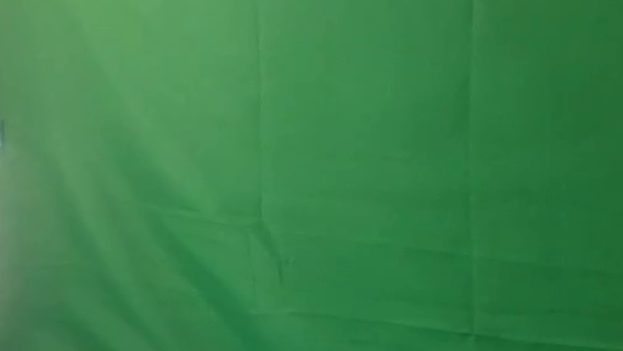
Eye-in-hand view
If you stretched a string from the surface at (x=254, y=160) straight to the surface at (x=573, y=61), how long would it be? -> Around 275 mm, point to point.
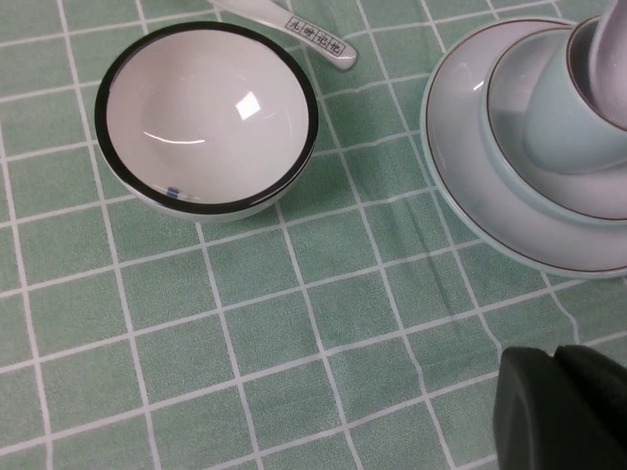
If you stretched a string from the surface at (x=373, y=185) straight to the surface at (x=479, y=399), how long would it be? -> Around 138 mm, point to point.
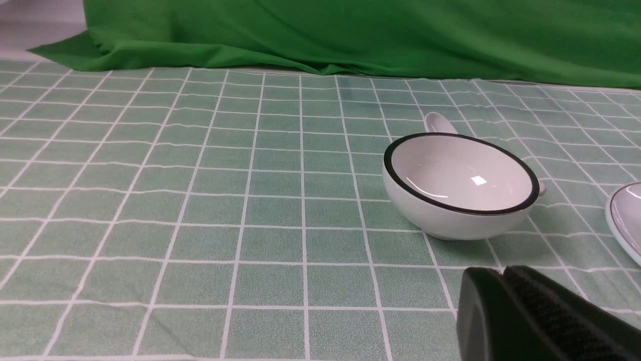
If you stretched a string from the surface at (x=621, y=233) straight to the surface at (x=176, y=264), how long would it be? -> Around 328 mm, point to point.
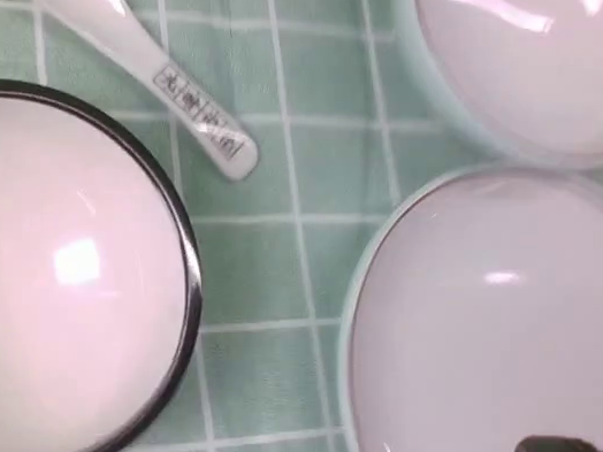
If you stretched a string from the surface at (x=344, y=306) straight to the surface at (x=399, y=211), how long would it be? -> Around 46 mm, point to point.
